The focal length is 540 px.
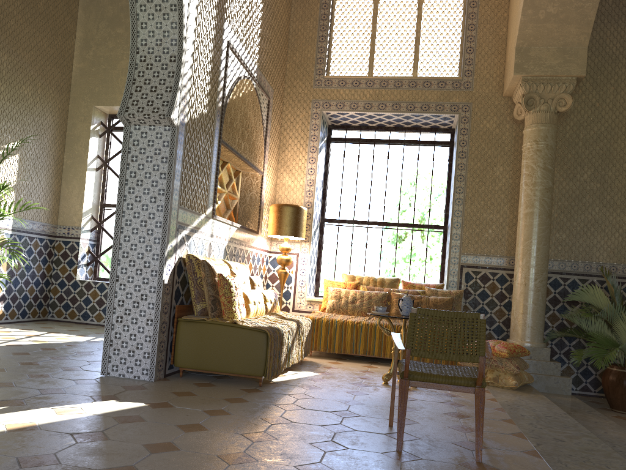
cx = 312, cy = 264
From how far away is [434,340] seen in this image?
14.9ft

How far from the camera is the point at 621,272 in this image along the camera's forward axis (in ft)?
33.6

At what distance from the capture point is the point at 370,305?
33.7 ft

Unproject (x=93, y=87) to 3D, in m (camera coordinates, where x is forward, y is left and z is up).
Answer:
(12.40, 5.03, 4.06)

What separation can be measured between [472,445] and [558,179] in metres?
7.33

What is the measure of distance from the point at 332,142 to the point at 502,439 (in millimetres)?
8595

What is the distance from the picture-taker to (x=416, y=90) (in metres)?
11.1

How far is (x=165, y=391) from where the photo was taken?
237 inches

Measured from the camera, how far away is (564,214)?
1048 centimetres

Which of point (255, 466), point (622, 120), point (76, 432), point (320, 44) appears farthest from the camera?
point (320, 44)

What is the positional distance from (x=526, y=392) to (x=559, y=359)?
2.89 meters

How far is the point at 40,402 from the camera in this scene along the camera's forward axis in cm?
514

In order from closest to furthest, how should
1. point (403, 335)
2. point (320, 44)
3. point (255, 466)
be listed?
point (255, 466)
point (403, 335)
point (320, 44)

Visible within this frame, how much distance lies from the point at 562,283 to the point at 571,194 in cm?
174

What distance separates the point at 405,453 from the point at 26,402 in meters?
3.53

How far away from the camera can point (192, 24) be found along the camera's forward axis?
22.5 ft

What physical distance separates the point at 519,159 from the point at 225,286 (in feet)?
22.4

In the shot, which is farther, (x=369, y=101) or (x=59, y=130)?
(x=59, y=130)

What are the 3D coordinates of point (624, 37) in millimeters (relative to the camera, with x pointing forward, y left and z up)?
(10441, -6008, 4386)

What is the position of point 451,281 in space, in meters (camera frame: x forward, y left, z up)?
(10.79, -2.76, -0.33)

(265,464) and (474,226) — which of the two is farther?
(474,226)

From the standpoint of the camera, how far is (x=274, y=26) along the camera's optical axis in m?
10.5

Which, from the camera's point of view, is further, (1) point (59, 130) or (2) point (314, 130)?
(1) point (59, 130)
